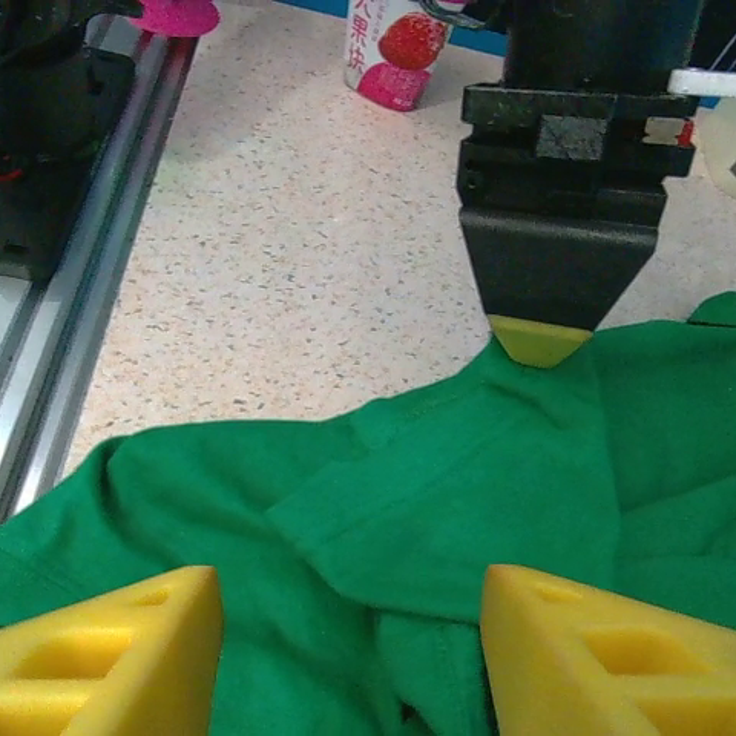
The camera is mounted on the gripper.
**How far left/right must the TCP travel to sit in line with the t-shirt located at 463,491? (in metres) Round it. Reply in plain English.**
The horizontal offset in the image from the tool tip to the t-shirt located at 463,491 is 0.04 meters right.

**How far does the hand have to reach forward to get level with the t-shirt located at 463,491? (in metres) Round it. Reply in plain English.**
The forward distance from the fingertips along the tool axis to the t-shirt located at 463,491 is 0.11 meters.

